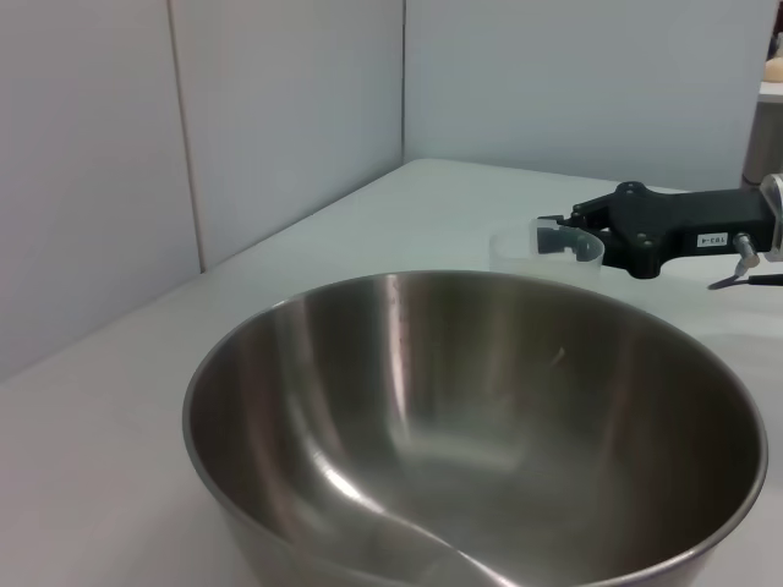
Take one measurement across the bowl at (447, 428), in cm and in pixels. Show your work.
Real size: about 20.5 cm
Opposite edges: (184, 429), (762, 429)
Apparent size = 762 - 184 = 578 px
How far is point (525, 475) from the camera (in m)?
0.375
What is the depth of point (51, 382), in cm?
46.7
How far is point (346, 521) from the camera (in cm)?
34.8
